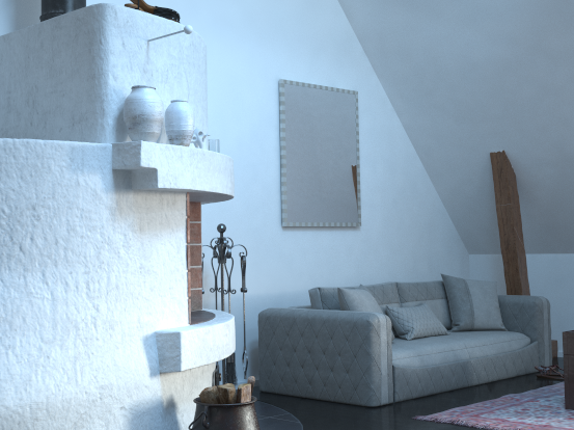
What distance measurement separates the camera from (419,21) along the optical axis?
25.2 ft

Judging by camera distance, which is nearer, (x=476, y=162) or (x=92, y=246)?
(x=92, y=246)

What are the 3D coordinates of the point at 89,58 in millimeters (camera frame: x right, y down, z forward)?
(-996, -789, 4594)

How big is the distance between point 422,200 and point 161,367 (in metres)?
4.65

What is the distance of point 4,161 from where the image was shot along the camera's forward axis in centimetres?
420

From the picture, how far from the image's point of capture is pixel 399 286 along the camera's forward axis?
24.6 feet

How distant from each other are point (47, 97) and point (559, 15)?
13.3 ft

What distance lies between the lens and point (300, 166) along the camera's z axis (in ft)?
24.7

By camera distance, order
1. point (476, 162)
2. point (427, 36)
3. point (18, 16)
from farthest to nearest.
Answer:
point (476, 162)
point (427, 36)
point (18, 16)

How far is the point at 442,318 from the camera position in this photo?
25.3ft

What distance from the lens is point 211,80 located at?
22.6 ft

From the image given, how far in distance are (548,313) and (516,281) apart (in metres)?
0.55

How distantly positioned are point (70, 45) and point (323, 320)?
2.70 meters

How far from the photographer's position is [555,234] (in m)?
8.51

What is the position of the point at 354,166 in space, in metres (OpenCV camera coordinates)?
(0.58, -0.42, 8.01)

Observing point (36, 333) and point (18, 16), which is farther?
point (18, 16)

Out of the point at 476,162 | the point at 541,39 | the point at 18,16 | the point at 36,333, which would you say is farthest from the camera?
the point at 476,162

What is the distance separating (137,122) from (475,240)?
5.37 m

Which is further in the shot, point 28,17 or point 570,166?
point 570,166

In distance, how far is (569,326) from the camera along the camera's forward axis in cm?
858

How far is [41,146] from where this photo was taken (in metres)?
4.28

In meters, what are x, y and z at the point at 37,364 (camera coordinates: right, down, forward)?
(-1.11, 0.67, 4.10)

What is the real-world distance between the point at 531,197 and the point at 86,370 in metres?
5.22
